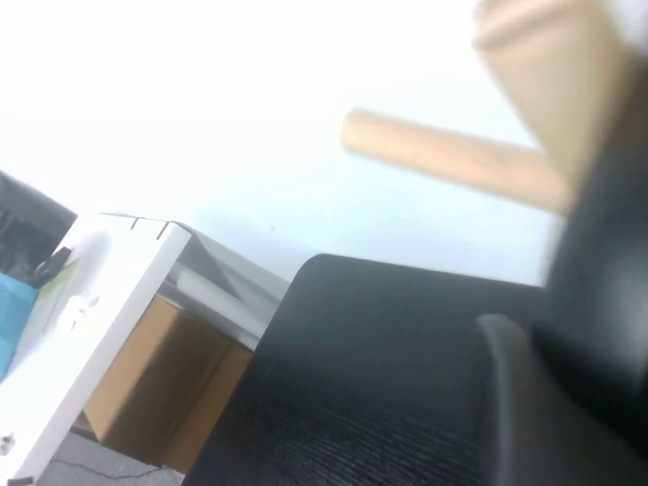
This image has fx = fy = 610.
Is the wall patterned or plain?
Plain
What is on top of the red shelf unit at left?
The unit is white, not red
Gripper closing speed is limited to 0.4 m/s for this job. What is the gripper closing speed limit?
0.4 m/s
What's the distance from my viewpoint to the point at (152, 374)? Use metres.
approximately 1.824 meters
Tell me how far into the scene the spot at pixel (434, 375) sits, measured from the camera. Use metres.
approximately 0.537 meters
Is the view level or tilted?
Tilted
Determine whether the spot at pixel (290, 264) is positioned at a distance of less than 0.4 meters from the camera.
no
